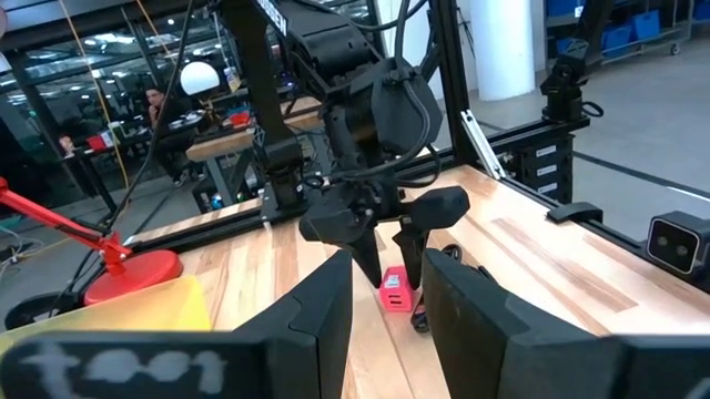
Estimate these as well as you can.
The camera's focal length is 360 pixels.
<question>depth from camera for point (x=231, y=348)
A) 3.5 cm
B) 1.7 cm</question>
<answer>A</answer>
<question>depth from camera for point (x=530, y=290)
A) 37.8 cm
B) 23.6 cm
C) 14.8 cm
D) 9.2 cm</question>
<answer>A</answer>
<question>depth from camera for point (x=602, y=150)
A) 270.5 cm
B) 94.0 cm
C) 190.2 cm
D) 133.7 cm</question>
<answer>A</answer>
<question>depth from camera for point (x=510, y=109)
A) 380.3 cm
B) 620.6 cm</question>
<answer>A</answer>
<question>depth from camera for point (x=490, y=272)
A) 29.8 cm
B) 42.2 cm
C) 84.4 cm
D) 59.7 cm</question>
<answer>B</answer>
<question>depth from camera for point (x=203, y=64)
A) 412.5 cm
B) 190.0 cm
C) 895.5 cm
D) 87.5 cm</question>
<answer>B</answer>
